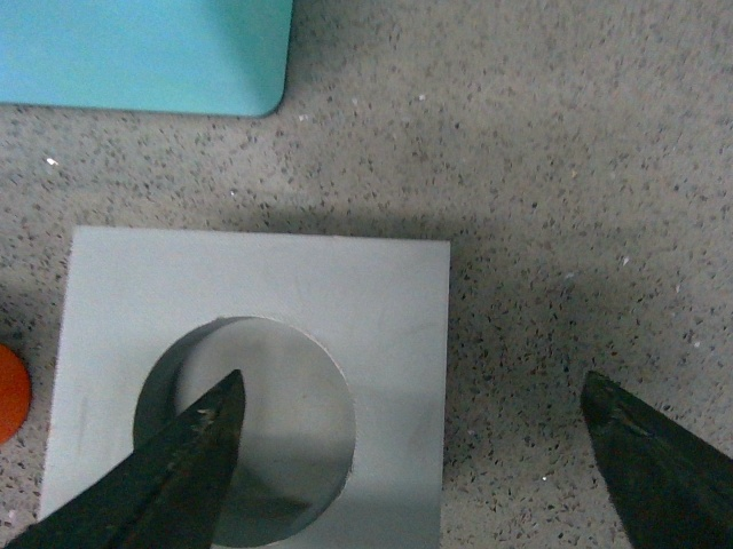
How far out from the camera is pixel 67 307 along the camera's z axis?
105 millimetres

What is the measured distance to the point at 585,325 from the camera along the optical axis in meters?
0.179

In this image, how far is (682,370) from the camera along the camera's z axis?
0.579 ft

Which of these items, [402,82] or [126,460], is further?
[402,82]

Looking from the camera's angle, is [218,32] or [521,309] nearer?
[218,32]

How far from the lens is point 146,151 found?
0.191 metres

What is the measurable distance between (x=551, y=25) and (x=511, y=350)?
138 mm

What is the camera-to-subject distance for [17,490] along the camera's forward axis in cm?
17.8

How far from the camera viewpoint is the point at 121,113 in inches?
7.60

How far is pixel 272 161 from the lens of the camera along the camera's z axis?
0.619 feet

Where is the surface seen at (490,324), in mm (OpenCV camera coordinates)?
(49, 17, 180)

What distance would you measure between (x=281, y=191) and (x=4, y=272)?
0.120 m

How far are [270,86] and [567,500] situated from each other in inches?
7.60

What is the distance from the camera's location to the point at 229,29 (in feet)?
0.407

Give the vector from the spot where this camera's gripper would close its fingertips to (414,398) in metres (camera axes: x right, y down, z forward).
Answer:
(0.002, 0.004, 0.000)

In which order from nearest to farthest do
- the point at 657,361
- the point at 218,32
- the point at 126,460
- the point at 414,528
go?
the point at 126,460, the point at 414,528, the point at 218,32, the point at 657,361

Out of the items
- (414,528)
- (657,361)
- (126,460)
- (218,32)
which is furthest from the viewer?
(657,361)

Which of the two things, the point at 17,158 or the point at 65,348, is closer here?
the point at 65,348

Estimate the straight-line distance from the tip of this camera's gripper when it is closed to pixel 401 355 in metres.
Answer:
0.006

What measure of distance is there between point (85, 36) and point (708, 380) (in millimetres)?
242

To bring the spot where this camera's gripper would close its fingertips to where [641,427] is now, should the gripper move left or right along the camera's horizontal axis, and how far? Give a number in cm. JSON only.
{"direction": "right", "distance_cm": 4.1}

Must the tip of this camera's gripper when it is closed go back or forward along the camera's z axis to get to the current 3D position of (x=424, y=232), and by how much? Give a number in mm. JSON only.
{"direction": "forward", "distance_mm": 83}

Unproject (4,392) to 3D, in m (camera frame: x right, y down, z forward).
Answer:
(-0.140, 0.044, 0.175)

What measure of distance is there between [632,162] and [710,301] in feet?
0.207

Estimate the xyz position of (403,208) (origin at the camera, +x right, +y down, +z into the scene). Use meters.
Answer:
(0.015, -0.029, 0.185)

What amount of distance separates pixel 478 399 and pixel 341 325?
9.5 cm

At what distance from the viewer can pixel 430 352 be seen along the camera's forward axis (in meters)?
0.102
